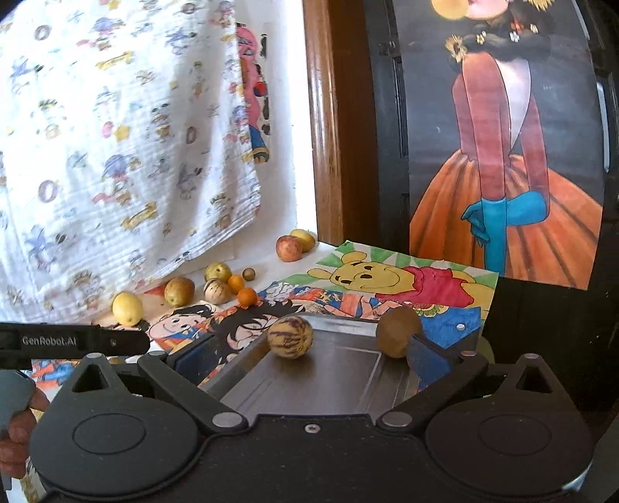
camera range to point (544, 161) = 54.0 centimeters
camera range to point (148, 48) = 34.4 centimeters
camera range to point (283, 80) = 65.4 centimeters
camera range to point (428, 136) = 71.3 centimeters
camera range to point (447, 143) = 68.9 centimeters
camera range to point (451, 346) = 31.3 centimeters
